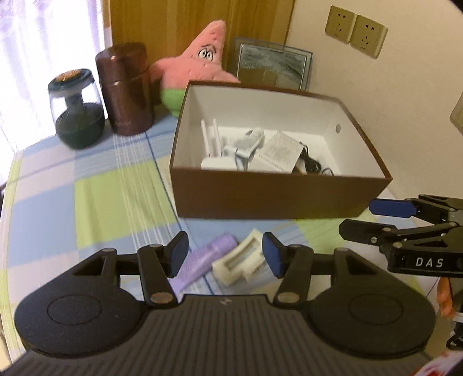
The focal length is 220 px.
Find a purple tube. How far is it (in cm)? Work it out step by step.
Position in the image: (198, 261)
Edge pixels: (193, 250), (208, 271)
Size in the image = √((208 − 193)² + (271 − 250)²) = 26 px
Actual size ≈ 3.5 cm
Depth = focal length × actual size ÷ size in the image = 220 × 3.5 ÷ 26 = 29.6 cm
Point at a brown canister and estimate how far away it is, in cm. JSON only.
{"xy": [123, 65], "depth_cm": 32.8}
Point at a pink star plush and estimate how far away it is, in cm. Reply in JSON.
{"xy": [200, 63], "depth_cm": 41.0}
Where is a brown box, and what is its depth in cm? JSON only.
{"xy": [203, 193], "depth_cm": 28.1}
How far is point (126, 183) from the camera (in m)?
0.365
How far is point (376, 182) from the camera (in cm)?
27.5
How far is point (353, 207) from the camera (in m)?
0.329
